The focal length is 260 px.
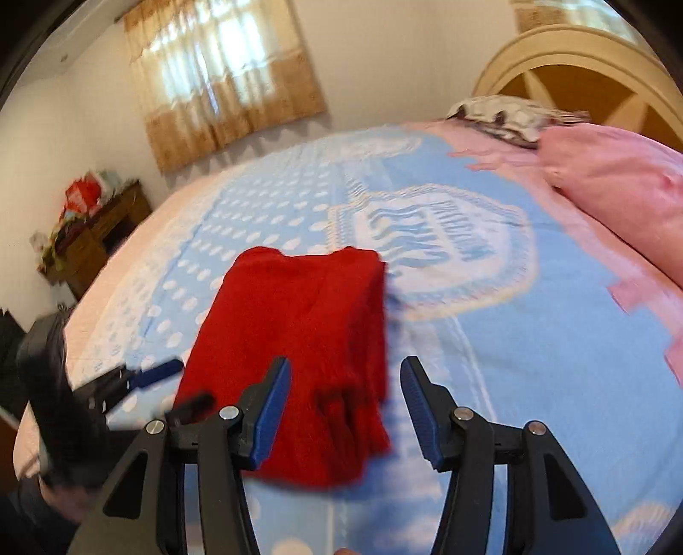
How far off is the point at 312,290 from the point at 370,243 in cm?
13.1

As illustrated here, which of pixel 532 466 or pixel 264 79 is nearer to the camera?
pixel 532 466

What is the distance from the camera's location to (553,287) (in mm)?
218

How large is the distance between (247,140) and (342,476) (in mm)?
2130

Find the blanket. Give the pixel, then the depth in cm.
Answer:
[512, 342], 19.3 cm

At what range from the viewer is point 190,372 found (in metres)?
0.207

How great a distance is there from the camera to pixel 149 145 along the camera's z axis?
1482mm

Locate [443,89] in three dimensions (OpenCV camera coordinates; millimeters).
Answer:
(754, -1548, 1419)

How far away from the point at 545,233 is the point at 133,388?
51.2 centimetres

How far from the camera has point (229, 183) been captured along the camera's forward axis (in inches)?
32.92

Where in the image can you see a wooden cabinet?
(94,235)

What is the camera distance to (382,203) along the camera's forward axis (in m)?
0.427

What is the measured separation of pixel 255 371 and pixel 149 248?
66.2cm

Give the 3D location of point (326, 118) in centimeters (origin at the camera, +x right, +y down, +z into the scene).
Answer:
(-12.5, -129.6, 161.5)

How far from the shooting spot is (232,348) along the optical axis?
0.222 metres

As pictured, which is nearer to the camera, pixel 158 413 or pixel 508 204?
pixel 158 413

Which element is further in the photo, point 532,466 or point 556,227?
point 556,227

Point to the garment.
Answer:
(299, 342)

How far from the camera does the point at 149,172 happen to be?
64.68 inches

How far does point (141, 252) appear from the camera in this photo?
60.0cm
